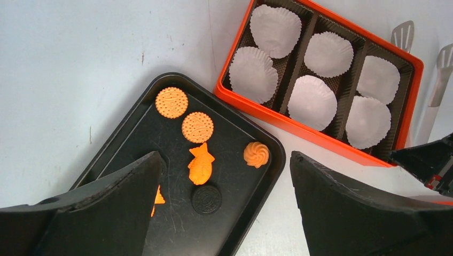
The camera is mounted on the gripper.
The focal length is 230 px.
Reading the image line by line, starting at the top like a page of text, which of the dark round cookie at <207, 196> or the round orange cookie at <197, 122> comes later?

the dark round cookie

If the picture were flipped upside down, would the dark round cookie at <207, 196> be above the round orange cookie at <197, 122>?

yes

